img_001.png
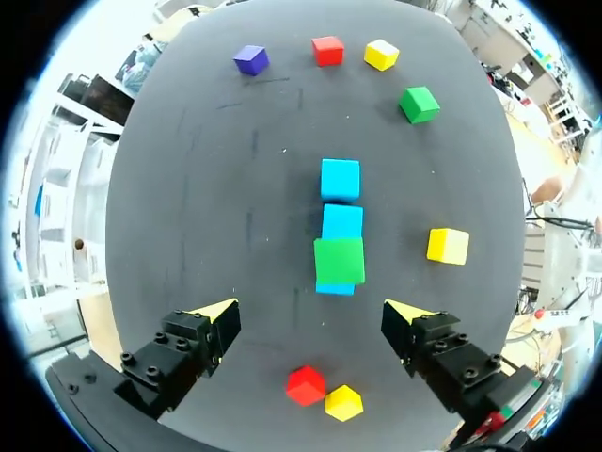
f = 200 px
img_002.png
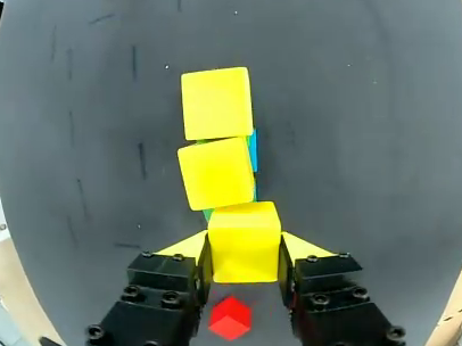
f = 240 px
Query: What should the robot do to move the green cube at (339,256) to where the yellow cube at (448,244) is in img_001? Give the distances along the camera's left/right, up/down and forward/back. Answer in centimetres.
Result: right 10.2 centimeters / up 0.4 centimeters / forward 2.1 centimeters
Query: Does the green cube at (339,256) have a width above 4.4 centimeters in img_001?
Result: no
